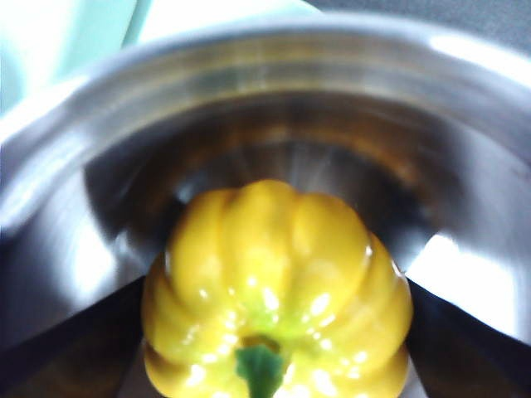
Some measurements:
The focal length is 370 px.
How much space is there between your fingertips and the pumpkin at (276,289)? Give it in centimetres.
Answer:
4.6
